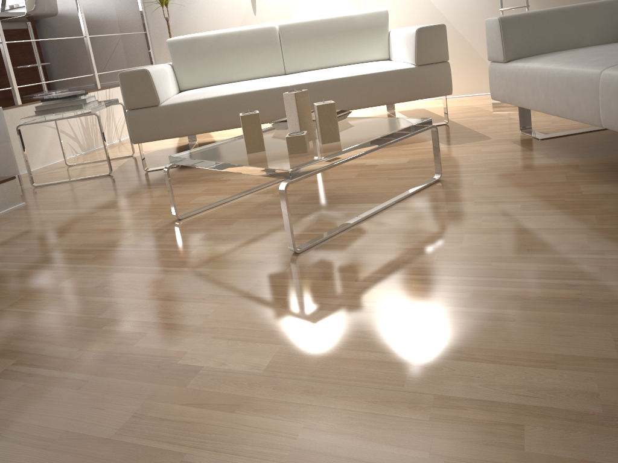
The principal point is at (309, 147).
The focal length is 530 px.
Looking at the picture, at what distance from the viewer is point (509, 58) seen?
2344mm

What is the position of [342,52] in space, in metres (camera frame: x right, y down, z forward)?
(0.22, -0.61, 3.42)

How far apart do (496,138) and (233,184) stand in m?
1.29

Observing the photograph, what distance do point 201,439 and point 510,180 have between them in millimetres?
1439

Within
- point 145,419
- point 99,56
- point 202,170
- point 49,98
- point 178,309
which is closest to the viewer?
point 145,419

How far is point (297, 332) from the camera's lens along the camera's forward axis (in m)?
1.14

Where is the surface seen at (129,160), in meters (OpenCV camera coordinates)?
(-1.18, 0.09, 3.46)

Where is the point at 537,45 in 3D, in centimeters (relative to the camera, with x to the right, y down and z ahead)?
(101, -45, 234)

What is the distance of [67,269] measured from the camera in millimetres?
1703

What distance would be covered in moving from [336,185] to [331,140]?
16.6 inches

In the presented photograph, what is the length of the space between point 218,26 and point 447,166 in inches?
117

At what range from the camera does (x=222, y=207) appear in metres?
2.12

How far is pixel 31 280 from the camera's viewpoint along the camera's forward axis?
166 centimetres

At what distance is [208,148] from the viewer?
80.4 inches

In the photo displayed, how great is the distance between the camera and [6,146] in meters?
3.09

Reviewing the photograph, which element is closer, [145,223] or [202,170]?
[145,223]

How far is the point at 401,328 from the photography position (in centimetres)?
109

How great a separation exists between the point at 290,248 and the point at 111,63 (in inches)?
164

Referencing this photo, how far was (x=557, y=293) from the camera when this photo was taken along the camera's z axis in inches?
44.8

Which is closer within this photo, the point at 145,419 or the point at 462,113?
the point at 145,419

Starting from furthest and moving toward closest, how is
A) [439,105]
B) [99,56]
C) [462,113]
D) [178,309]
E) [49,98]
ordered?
[99,56]
[439,105]
[462,113]
[49,98]
[178,309]

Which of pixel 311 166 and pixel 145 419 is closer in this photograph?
pixel 145 419

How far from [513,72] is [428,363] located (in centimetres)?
162
